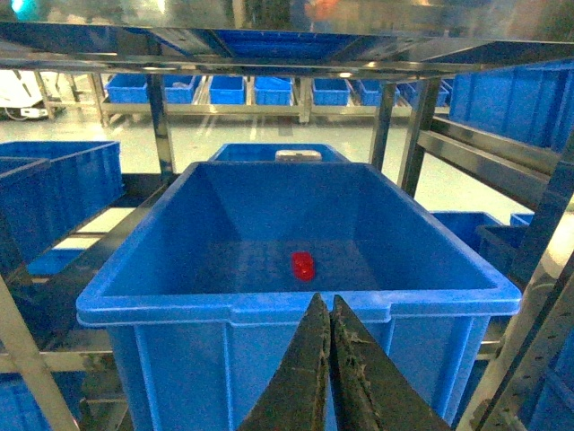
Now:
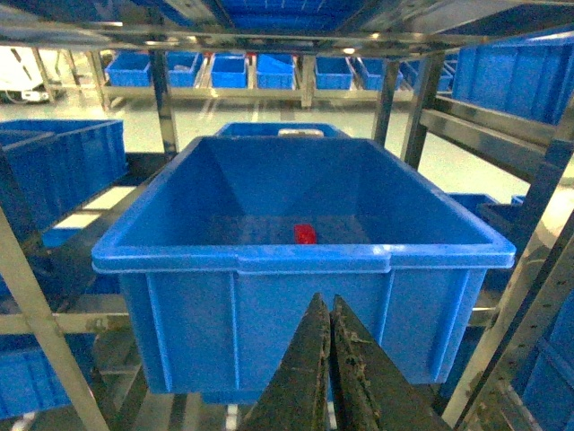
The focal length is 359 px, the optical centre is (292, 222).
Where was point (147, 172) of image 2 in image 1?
[143, 194]
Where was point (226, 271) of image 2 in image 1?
[218, 322]
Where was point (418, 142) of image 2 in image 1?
[416, 162]
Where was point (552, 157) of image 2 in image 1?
[555, 185]
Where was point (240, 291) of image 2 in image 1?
[234, 342]
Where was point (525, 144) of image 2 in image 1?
[526, 170]
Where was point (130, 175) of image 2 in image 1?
[127, 196]
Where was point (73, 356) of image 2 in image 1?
[62, 394]
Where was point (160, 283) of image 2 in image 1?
[150, 334]
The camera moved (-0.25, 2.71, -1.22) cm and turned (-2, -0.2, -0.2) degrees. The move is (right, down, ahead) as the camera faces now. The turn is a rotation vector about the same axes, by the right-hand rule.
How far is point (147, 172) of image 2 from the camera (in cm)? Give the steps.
Same point in image 1: (143, 194)
Lens distortion: small
With the camera's turn undone = (143, 194) rotated by (2, 0.2, 0.2) degrees = (144, 181)
Parallax in y = 181 - 172 = 9 px, too small to triangulate
Depth ≈ 115.0 cm
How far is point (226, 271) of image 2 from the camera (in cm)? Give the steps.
Same point in image 1: (218, 322)
Lens distortion: small
With the camera's turn undone = (218, 322) rotated by (2, 0.2, 0.2) degrees = (220, 308)
Parallax in y = 308 - 271 = 37 px
Pixels from centre = 308 - 222 = 86 px
Depth = (focal length × move down - pixels from centre × move ahead) / parallax = (359 × 2.71 - 86 × (-1.22)) / 37 = (972.89 - (-104.92)) / 37 = 1077.81 / 37 = 29.1 cm
